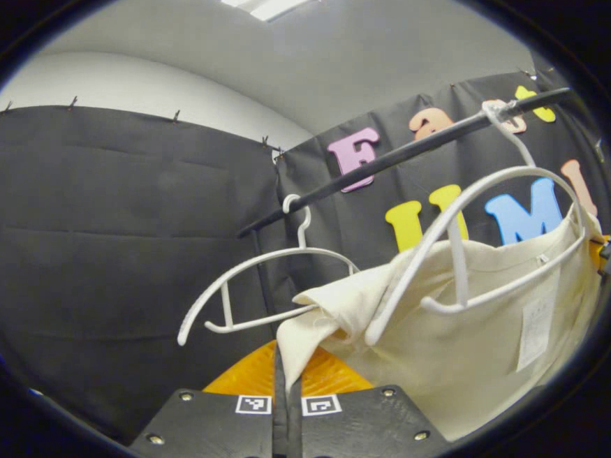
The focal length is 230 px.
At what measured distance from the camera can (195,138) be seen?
0.956 meters

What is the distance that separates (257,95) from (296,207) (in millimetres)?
2713

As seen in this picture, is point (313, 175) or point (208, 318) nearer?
point (208, 318)

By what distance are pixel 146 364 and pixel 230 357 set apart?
0.315 m

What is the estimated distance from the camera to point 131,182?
635 mm

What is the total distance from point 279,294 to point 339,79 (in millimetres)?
2649

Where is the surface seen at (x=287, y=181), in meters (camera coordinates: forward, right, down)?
(1.222, -0.099, -0.305)

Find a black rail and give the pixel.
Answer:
(396, 156)

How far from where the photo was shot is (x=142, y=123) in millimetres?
734

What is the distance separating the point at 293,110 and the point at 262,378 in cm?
309.8

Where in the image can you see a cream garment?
[466, 322]

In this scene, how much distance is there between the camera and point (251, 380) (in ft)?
0.265

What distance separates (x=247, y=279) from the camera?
0.852 m

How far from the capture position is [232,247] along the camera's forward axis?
86.9 cm

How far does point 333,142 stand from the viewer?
1125mm

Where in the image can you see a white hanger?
(470,193)

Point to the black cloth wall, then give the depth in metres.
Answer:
(116, 238), 0.537 metres

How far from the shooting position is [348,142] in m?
1.072

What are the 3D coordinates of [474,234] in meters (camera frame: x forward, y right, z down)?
(0.613, 0.591, 0.025)

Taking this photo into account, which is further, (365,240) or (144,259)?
(365,240)

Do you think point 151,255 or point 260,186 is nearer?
point 151,255
